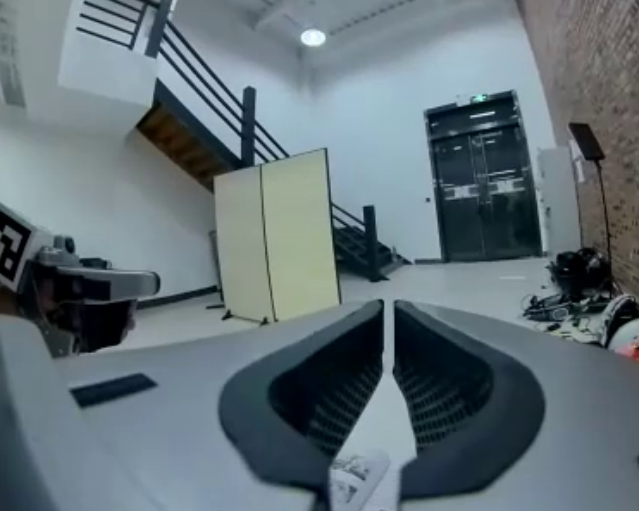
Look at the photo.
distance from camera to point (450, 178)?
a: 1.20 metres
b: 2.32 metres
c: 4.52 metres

c

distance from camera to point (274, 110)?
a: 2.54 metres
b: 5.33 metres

b

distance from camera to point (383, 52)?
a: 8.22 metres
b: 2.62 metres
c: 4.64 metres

c

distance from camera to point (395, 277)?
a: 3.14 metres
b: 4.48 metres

b

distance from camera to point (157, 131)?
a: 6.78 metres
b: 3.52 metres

b

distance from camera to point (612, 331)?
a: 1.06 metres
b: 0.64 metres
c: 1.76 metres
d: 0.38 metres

a

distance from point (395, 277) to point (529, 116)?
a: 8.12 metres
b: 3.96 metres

b

